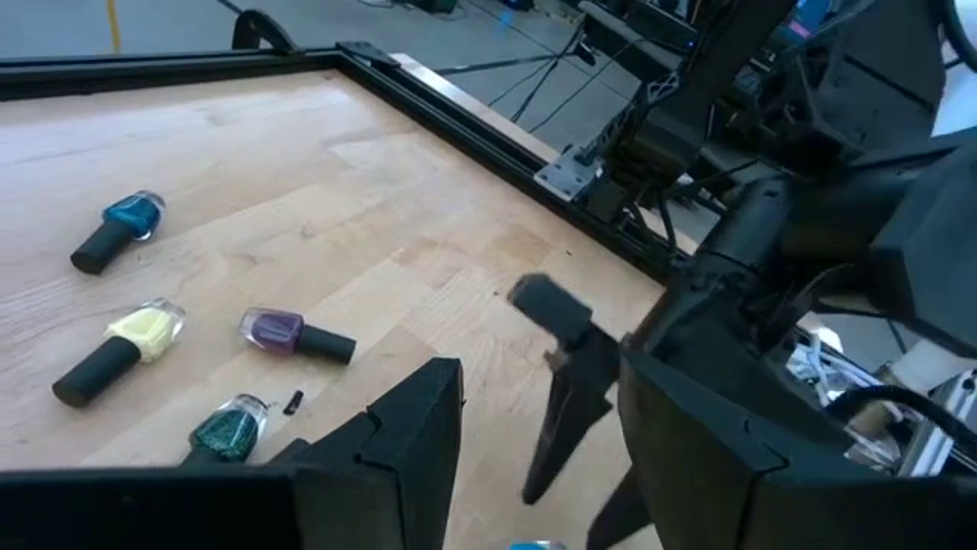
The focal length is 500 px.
Suppose the robot spins its wrist half a turn around the camera's viewing axis. Would the blue nail polish bottle located at (130, 219) then appear right or left of the lavender nail polish bottle located at (277, 329)? Answer in JSON.
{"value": "right"}

Which way would a fan aimed from the lavender nail polish bottle located at (277, 329) at the blue nail polish bottle located at (130, 219) push the air, left or right as seen by the camera? Answer in JSON.
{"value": "left"}

